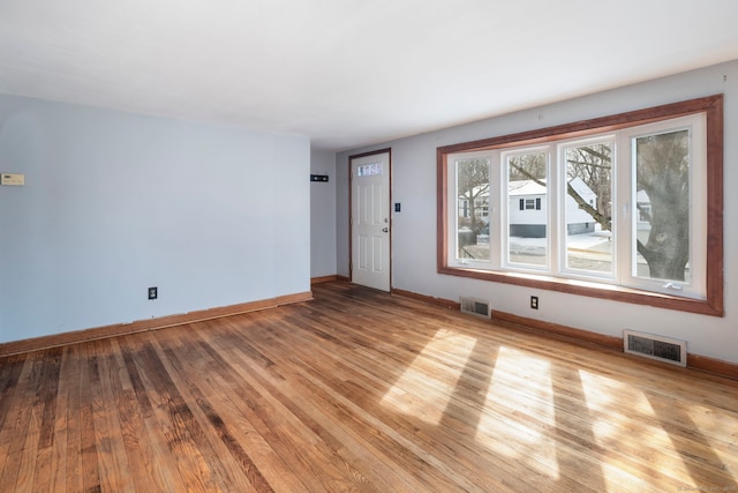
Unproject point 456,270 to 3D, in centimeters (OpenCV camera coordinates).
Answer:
(110, 31, 466)

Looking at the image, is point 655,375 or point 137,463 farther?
point 655,375

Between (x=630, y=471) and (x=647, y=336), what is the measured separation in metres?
1.79

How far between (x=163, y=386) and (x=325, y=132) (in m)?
3.43

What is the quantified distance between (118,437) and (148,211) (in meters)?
2.62

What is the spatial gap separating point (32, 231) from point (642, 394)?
16.9 ft

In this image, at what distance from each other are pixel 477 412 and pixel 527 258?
238 centimetres

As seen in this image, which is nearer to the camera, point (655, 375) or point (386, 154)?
point (655, 375)

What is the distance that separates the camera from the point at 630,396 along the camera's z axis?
96.9 inches

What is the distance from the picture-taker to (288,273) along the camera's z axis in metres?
5.14

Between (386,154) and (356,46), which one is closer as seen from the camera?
(356,46)

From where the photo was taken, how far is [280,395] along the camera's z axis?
2502mm

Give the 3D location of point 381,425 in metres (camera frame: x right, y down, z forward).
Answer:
(0.07, 1.03, 2.13)

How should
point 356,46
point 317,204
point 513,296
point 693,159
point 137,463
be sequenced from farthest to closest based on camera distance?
point 317,204 → point 513,296 → point 693,159 → point 356,46 → point 137,463

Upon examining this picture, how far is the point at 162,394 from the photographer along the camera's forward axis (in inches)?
100

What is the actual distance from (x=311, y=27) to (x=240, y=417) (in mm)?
2339

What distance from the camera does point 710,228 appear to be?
9.16 ft

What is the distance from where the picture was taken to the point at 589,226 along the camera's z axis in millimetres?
3633

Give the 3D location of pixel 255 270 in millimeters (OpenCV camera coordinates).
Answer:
(-1479, 315, 4812)

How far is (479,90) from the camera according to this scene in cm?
324

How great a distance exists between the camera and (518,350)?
3314 mm

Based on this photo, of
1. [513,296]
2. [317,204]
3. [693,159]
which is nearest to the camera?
[693,159]

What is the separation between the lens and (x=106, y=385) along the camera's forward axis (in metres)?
2.70
